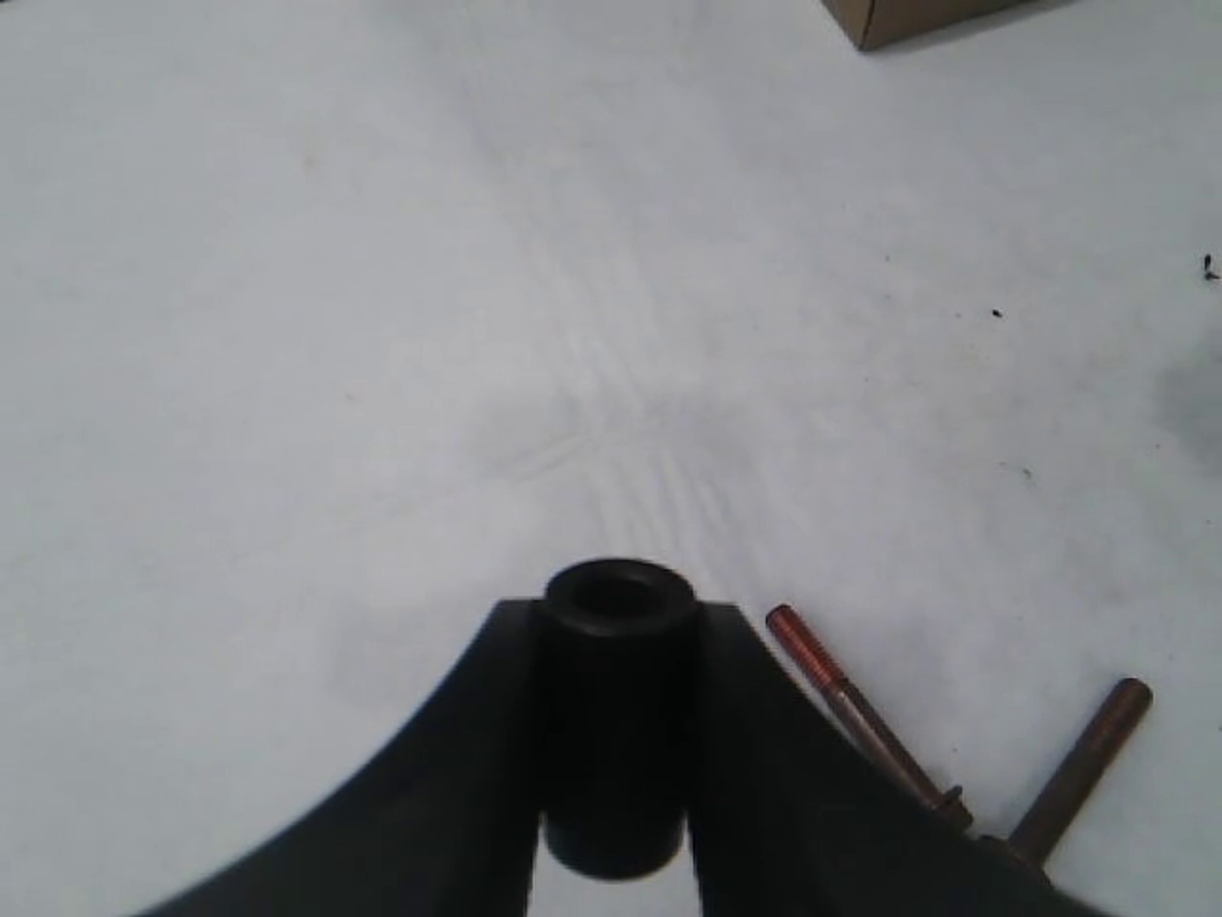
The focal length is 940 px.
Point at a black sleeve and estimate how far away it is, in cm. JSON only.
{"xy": [615, 765], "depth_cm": 10.8}
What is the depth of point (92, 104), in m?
0.39
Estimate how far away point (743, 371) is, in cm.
32.4
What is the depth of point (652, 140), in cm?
37.5
